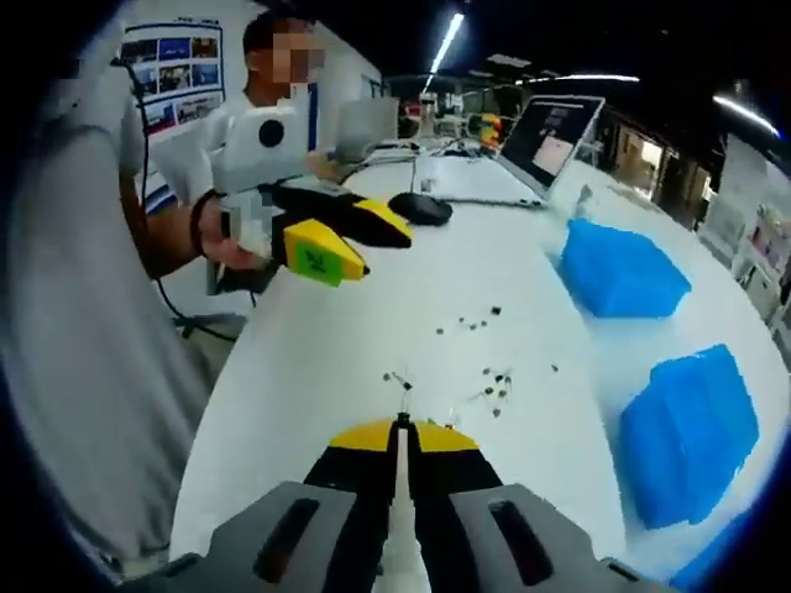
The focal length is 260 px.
With the photo rotated by two full turns, is the black mouse to the right or left of the monitor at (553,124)?

left

Would it be wrong to say the monitor is in the right half of the picture?

no

